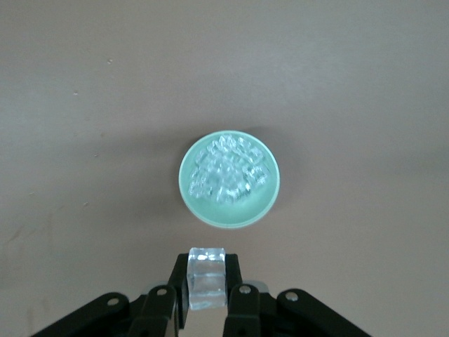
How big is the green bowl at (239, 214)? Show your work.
Real size ≈ 13.4 cm
Opposite edges: (179, 179), (279, 179)
Size in pixels = 279 − 179 = 100 px
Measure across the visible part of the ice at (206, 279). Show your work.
Real size ≈ 3.0 cm
Opposite edges: (205, 249), (207, 308)
Size in pixels = √((207 − 205)² + (308 − 249)²) = 59 px
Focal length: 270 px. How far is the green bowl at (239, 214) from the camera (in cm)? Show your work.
Distance = focal length × real size ÷ size in pixels = 270 × 13.4 ÷ 100 = 36.2 cm
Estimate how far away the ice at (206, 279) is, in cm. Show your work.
Distance = focal length × real size ÷ size in pixels = 270 × 3.0 ÷ 59 = 13.7 cm
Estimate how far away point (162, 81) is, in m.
0.39
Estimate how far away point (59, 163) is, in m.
0.42
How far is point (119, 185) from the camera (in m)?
0.43
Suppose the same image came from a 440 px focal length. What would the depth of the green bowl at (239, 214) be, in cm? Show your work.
Distance = focal length × real size ÷ size in pixels = 440 × 13.4 ÷ 100 = 59.0 cm
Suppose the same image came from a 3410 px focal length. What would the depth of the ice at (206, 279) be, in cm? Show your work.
Distance = focal length × real size ÷ size in pixels = 3410 × 3.0 ÷ 59 = 173.4 cm
